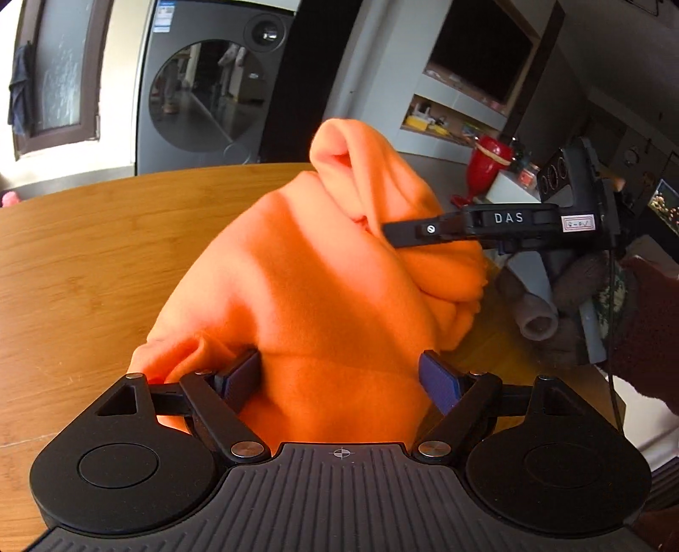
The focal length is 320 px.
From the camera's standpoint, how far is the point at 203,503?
0.045 m

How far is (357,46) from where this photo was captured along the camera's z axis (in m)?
1.805

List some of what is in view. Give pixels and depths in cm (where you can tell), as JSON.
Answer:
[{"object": "orange fleece garment", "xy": [322, 272]}, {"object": "dark red sleeve", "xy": [649, 322]}, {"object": "wooden table", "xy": [85, 255], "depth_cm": 19.7}, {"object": "red vase", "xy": [488, 166], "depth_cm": 180.2}, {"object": "grey washing machine", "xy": [212, 85], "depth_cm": 108.6}]

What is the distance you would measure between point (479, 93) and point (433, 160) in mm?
1076

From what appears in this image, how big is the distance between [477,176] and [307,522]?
2200 millimetres

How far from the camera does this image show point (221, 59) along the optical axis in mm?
1022

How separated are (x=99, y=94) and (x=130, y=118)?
0.199 metres

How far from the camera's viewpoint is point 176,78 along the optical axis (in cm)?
95.6

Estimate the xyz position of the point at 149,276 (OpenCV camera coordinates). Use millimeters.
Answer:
(-145, -4, 209)

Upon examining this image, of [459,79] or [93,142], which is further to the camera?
[459,79]

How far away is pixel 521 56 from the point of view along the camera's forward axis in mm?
2727

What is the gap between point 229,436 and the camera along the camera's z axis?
64 mm

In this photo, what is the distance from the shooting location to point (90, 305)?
17.0 cm

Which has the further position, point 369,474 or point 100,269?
point 100,269

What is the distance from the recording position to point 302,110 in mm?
1512

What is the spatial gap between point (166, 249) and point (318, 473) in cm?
23.7

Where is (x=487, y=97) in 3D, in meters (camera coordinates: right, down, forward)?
(1.776, -2.191, 2.987)

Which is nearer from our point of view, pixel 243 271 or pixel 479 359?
pixel 243 271
